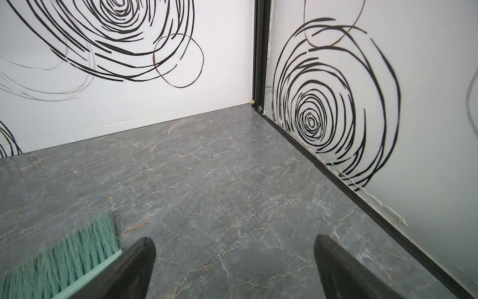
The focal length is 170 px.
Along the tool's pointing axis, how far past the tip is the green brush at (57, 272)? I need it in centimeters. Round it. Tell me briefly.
The approach depth from the fingertips to the green brush at (57, 272) is about 5 centimeters.

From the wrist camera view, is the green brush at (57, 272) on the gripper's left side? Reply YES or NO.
YES

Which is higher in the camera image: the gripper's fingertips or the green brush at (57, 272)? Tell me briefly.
In the camera image, the gripper's fingertips appear higher than the green brush at (57, 272).

